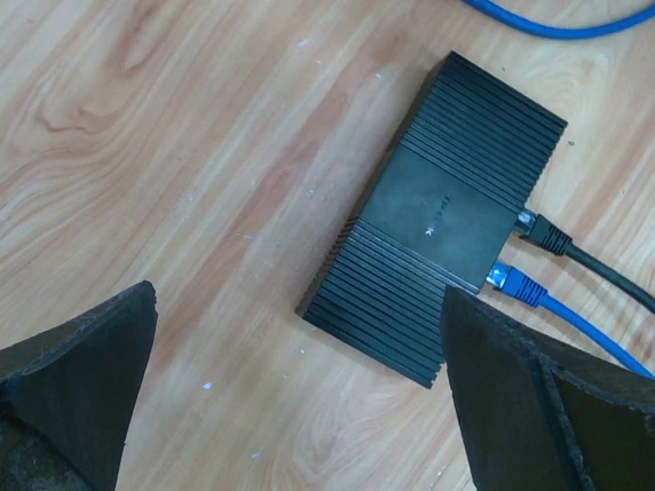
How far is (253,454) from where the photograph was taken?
0.233m

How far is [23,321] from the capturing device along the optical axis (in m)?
0.218

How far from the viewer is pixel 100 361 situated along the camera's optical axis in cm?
10.4

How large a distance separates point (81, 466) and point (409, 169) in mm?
170

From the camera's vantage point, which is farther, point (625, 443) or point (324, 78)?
point (324, 78)

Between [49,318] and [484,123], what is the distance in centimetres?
21.8

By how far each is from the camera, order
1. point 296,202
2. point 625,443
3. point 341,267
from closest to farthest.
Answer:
point 625,443
point 341,267
point 296,202

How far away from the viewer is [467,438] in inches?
5.05

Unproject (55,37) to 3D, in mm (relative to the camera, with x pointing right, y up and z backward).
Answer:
(-129, 99, -224)

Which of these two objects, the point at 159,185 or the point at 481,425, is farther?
the point at 159,185

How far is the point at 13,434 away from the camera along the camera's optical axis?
0.072 m

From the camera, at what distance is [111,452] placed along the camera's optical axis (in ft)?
0.371

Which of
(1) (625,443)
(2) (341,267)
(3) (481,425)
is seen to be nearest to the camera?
(1) (625,443)

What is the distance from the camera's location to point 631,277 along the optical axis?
266 millimetres

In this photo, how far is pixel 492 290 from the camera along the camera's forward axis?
25.2 cm

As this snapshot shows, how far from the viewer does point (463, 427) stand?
13.1 cm

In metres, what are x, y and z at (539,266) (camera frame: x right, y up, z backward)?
(0.108, -0.010, -0.258)

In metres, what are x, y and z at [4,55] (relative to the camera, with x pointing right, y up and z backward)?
(-0.152, 0.089, -0.220)

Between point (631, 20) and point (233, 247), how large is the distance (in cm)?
24.2

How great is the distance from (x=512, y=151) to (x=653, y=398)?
6.81 inches

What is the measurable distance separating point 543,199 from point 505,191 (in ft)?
0.142

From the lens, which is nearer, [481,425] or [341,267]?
[481,425]

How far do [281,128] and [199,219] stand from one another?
0.059 meters
